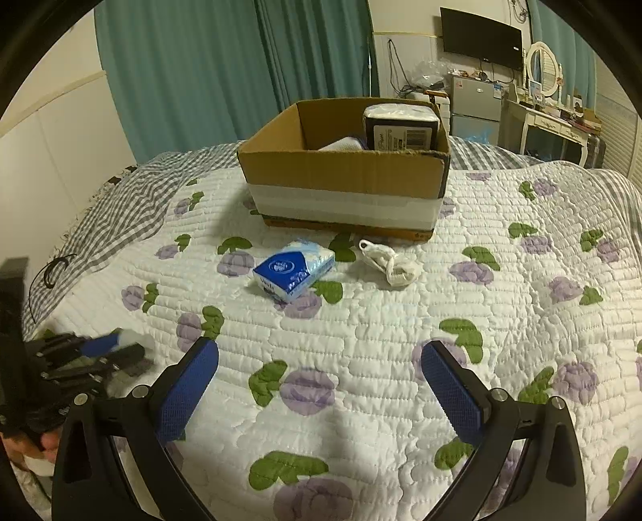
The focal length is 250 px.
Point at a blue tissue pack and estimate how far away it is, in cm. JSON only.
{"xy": [293, 270], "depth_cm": 24.0}
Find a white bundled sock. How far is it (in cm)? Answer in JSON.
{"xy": [387, 262], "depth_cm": 23.1}
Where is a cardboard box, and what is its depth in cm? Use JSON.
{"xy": [344, 175], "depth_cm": 22.6}
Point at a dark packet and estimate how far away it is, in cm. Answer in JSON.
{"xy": [399, 127], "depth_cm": 23.1}
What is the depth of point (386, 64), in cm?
147.2
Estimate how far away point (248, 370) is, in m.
0.194
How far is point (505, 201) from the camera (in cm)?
27.8
